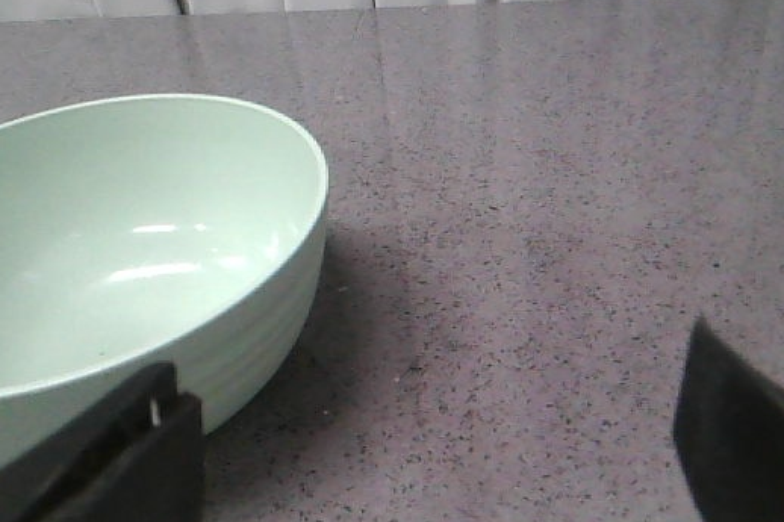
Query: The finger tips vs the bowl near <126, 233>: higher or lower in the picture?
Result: lower
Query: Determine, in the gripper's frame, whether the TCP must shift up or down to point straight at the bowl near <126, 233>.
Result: down
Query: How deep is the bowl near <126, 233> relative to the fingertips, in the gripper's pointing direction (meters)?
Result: 0.258 meters
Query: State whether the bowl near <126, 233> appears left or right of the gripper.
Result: left
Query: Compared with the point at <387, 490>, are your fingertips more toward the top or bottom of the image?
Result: top
